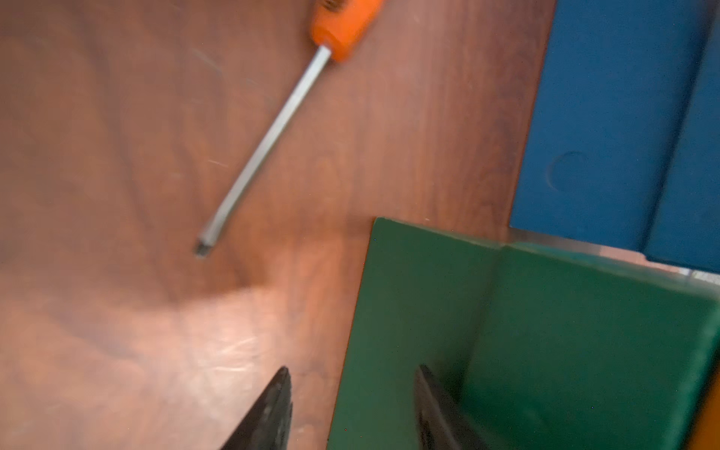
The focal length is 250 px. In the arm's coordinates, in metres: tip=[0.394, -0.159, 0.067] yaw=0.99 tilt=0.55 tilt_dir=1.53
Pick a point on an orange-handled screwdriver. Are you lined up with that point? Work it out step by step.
Orange-handled screwdriver: at (341, 17)
Where the gripper would land: (312, 309)
Offset right in the picture ≈ 0.008 m
Offset up in the picture ≈ 0.125 m
Picture right, in the arm's axes = (cos(yaw), sin(yaw)) = (cos(0.99), sin(0.99)) = (0.549, 0.836)
Picture up, in the arm's axes = (-sin(yaw), cos(yaw)) = (-0.836, 0.549)
Move = offset right × picture right + offset up × picture up = 0.008 × (0.549, 0.836) + 0.125 × (-0.836, 0.549) = (-0.100, 0.075) m
Target = tip + move = (0.394, -0.159) + (-0.100, 0.075) = (0.294, -0.084) m
Distance to move = √((-0.100)² + 0.075²) = 0.125 m
Lined up (within 0.02 m)? 0.125 ≥ 0.02, so no
